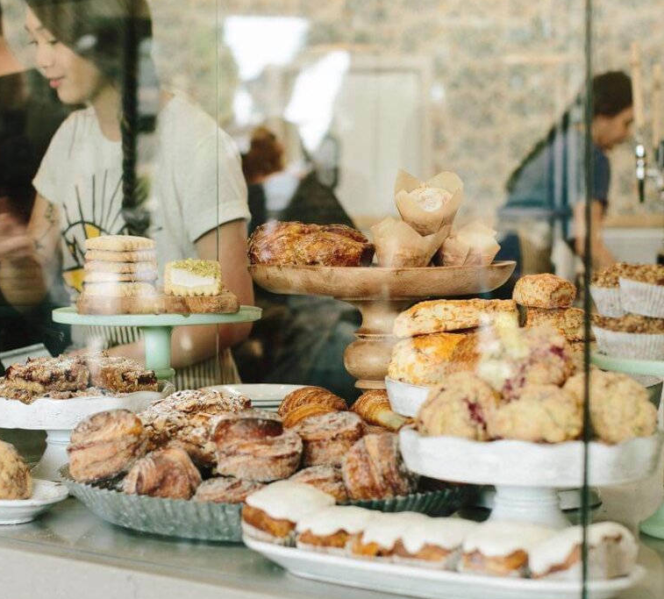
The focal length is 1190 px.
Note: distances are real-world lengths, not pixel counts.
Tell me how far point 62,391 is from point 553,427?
0.77 meters

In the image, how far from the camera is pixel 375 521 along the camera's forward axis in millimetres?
1164

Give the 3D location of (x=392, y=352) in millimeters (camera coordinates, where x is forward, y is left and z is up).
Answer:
(1559, -79, -69)

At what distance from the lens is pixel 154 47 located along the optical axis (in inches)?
84.8

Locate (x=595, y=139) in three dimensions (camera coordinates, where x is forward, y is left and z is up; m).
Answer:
(1.16, -0.25, 0.16)

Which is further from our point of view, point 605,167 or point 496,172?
point 496,172

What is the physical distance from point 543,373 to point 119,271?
836 mm

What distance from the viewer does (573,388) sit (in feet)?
3.74

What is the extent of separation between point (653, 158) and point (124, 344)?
1.90m

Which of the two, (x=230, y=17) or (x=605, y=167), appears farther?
(x=230, y=17)

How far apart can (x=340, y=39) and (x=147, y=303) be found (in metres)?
0.54

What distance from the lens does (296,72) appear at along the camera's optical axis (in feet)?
6.49

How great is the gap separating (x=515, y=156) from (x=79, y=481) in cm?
65

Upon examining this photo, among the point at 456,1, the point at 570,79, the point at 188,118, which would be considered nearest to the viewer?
the point at 570,79

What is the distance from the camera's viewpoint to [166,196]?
6.53 ft

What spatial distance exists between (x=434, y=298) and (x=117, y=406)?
0.46 meters

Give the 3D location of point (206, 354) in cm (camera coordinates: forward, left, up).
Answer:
(183, 19, -9)

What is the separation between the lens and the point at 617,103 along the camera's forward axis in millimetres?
1444

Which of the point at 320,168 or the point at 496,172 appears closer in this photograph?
the point at 496,172

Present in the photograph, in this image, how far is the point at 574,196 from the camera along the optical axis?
1.14m

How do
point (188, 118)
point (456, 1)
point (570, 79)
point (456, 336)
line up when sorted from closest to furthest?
1. point (570, 79)
2. point (456, 336)
3. point (456, 1)
4. point (188, 118)

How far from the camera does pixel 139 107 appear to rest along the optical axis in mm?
2087

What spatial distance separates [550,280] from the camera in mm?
1327
